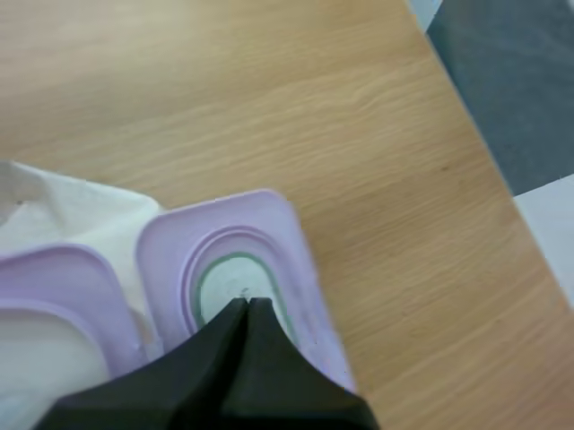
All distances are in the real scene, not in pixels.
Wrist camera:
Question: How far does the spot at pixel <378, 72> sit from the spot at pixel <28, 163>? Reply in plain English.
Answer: I'd say 8.7 inches.

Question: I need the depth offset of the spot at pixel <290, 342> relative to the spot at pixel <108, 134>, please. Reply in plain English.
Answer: Approximately -4.1 inches.

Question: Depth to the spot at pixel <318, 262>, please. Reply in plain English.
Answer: 7.8 inches or so.

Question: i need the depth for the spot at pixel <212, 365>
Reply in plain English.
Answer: 2.8 inches, roughly.

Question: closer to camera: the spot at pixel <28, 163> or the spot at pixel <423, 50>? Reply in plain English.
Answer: The spot at pixel <28, 163>, I think.

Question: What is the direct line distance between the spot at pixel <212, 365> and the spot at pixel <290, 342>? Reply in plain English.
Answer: ~0.8 inches

